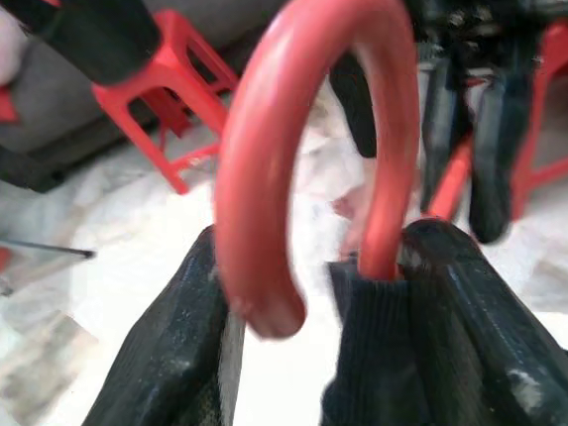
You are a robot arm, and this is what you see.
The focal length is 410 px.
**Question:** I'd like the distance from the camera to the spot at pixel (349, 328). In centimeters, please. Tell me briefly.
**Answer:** About 8.6 cm from the camera.

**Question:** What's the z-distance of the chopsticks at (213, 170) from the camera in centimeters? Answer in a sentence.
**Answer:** I can't spot any chopsticks.

